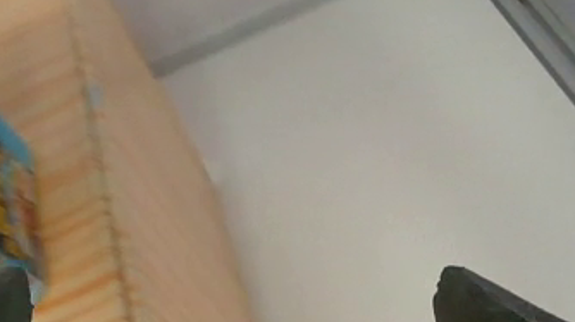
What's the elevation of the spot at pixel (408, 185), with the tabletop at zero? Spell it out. Zero millimetres
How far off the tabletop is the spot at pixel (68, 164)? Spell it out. Three hundred seven millimetres
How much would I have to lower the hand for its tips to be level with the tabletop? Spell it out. Three hundred ninety-three millimetres
